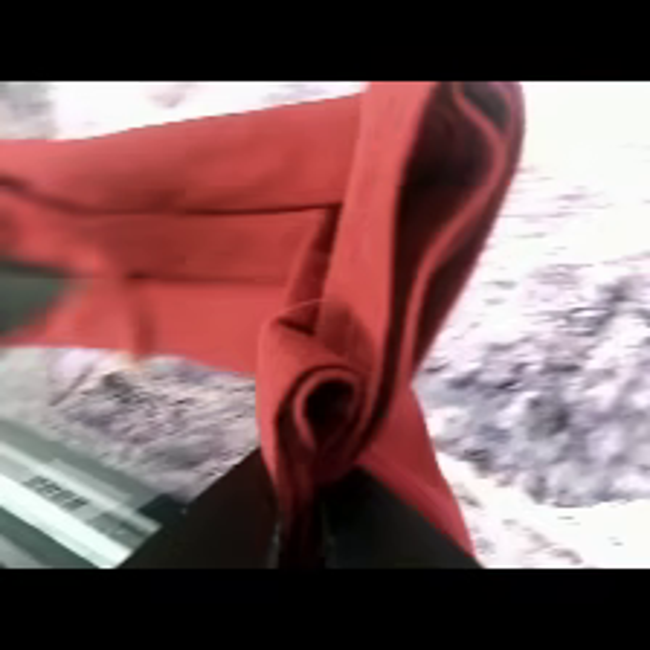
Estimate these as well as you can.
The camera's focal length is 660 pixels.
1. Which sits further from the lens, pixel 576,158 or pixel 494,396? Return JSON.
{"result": "pixel 494,396"}
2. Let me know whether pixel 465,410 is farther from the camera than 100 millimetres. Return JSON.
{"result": true}
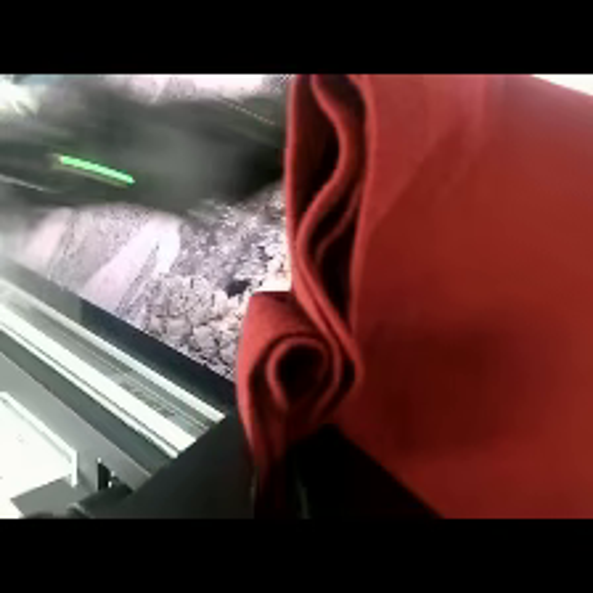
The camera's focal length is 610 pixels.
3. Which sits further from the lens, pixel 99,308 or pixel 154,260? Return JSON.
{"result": "pixel 99,308"}
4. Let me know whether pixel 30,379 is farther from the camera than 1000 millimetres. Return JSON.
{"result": false}
